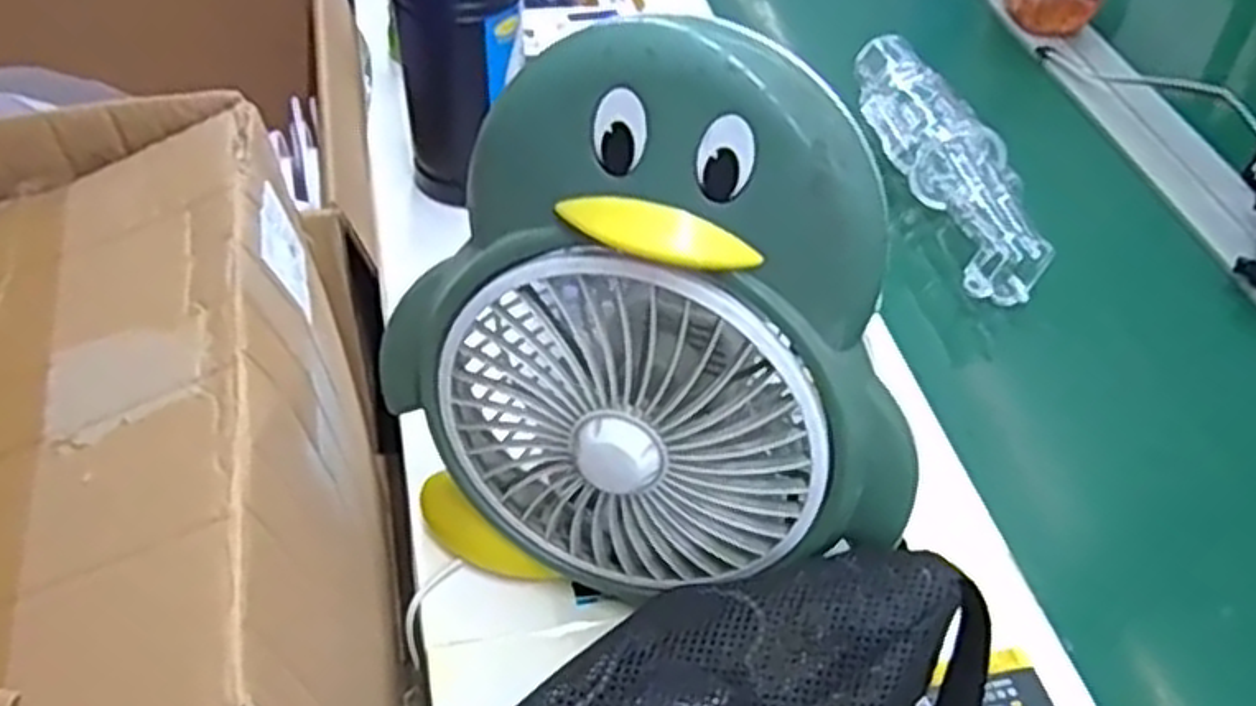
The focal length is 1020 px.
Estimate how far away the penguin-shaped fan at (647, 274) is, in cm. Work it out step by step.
Opposite edges: (644, 13), (644, 600)
Physical span ≈ 26.7 cm
Apparent span = 600 − 13 = 587 px
Depth = focal length × physical span ÷ apparent span = 1020 × 26.7 ÷ 587 = 46.4 cm
